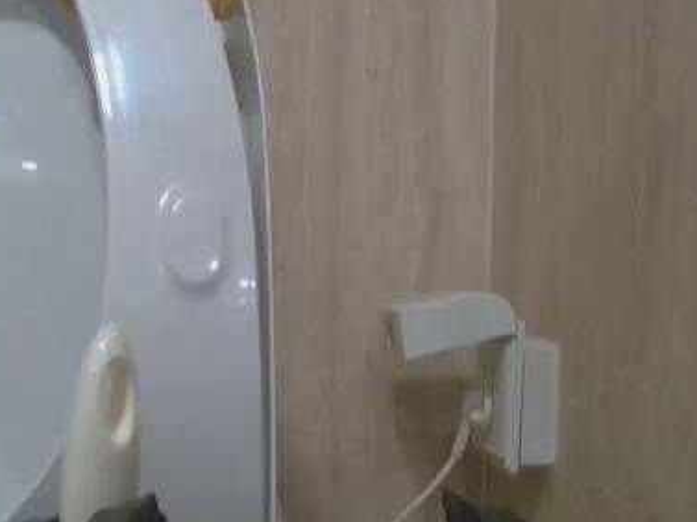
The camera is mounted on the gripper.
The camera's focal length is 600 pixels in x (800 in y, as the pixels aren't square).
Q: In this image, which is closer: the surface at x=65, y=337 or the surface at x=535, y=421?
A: The surface at x=65, y=337 is in front.
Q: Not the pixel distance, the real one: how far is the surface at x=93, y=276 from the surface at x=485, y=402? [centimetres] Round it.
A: They're about 40 cm apart.
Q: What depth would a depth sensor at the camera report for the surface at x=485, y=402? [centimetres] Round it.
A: Around 60 cm.
